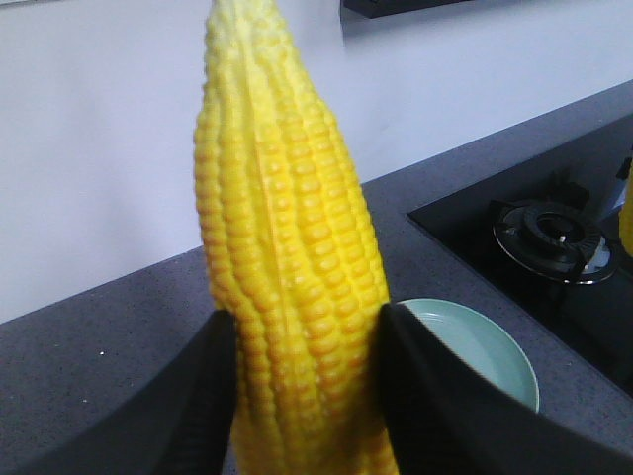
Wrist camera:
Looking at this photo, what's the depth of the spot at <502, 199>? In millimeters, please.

779 millimeters

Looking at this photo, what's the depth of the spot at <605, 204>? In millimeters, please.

784 millimeters

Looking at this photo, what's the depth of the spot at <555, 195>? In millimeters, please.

796 millimeters

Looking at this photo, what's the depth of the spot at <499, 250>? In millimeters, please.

694 millimeters

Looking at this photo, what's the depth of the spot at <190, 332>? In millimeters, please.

566 millimeters

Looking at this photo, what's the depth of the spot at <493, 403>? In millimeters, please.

76 millimeters

